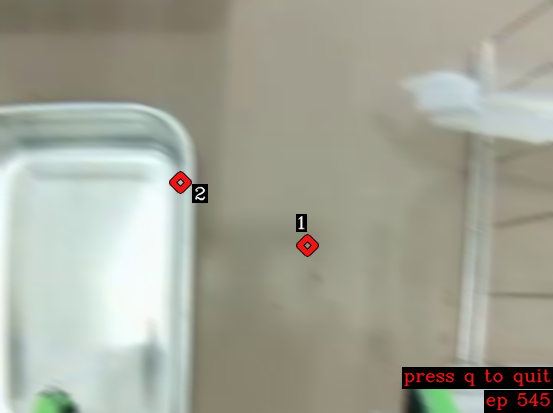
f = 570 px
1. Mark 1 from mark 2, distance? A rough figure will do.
It's about 8 cm.
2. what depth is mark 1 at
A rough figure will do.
Depth: 31 cm.
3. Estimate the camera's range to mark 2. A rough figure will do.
I'd say 31 cm.
